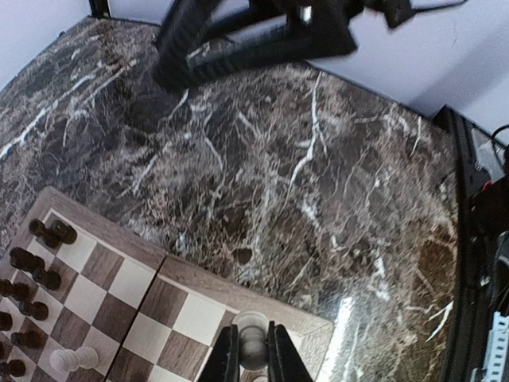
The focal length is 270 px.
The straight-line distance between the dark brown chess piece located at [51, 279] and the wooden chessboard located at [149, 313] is 8 centimeters.
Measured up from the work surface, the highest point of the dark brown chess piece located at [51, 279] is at 5 centimeters.
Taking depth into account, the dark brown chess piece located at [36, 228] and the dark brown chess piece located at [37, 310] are 7 centimeters apart.
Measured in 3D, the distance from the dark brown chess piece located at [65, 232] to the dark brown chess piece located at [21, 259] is 4 centimeters.
